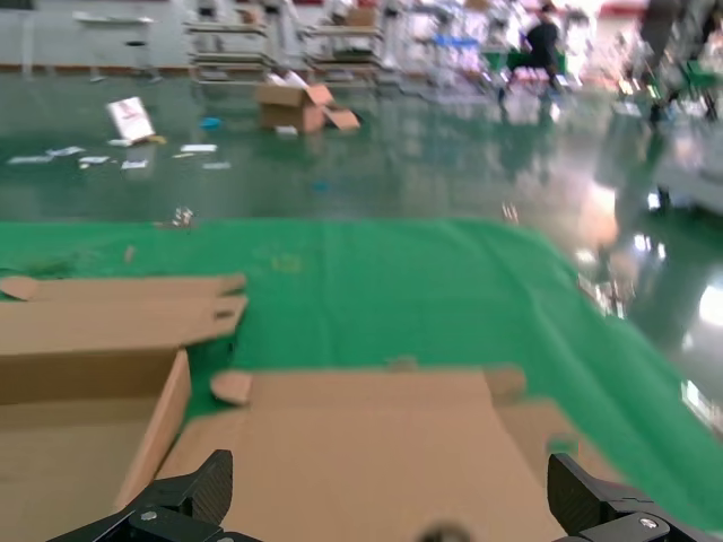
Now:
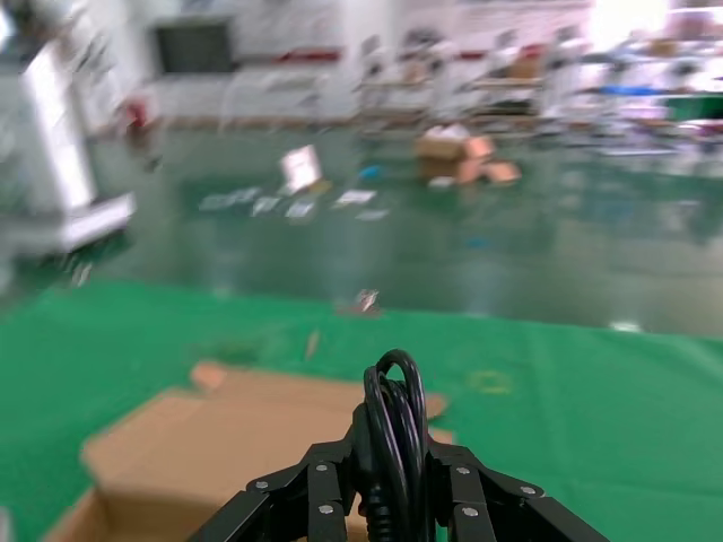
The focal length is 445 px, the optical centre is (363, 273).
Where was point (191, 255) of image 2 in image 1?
[5, 221]
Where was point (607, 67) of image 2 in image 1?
[435, 19]
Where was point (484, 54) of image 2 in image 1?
[320, 1]
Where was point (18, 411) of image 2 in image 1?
out of view
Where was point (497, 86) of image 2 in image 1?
[337, 34]
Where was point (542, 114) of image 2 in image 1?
[383, 64]
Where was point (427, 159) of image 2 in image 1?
[268, 107]
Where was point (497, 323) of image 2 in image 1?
[301, 223]
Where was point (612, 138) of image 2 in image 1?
[444, 87]
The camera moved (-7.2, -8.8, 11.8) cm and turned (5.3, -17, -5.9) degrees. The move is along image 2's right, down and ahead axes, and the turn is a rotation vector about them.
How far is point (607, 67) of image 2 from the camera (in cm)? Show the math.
Same point in image 1: (435, 19)
Lens distortion: small
Without the rotation = (435, 19) rotated by (-5.3, 17, 5.9) degrees = (601, 64)
Shift in x = 601 − 607 = -6 px, too small to triangulate
Estimated depth ≈ 550.2 cm
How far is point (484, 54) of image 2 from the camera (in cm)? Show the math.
Same point in image 1: (320, 1)
Lens distortion: small
Without the rotation = (320, 1) rotated by (-5.3, 17, 5.9) degrees = (478, 53)
Shift in x = 478 − 484 = -6 px, too small to triangulate
Estimated depth ≈ 575.0 cm
